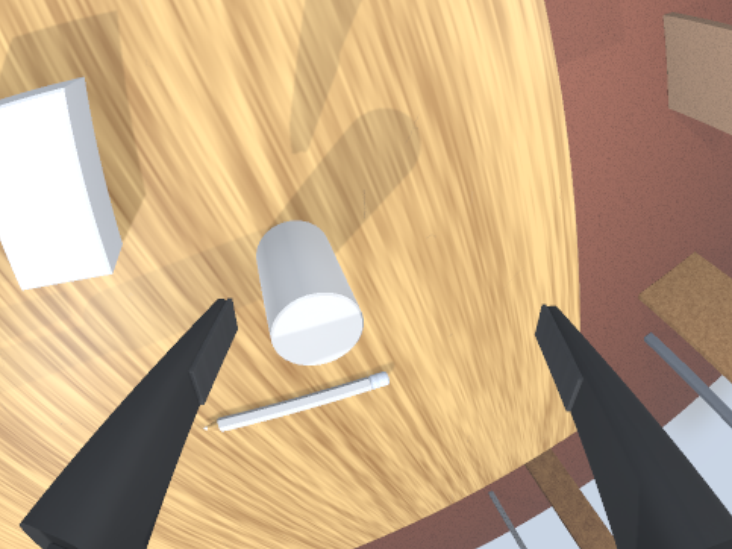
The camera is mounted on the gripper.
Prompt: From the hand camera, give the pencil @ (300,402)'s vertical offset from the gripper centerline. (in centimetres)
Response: Down 10.6 centimetres

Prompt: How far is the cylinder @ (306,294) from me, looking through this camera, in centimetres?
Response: 14.8 centimetres

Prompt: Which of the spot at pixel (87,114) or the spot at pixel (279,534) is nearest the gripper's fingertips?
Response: The spot at pixel (87,114)

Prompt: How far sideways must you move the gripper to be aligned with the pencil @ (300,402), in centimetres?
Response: Left 5.2 centimetres

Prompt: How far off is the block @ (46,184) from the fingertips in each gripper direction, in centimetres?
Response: Left 12.1 centimetres; up 5.3 centimetres; back 0.2 centimetres

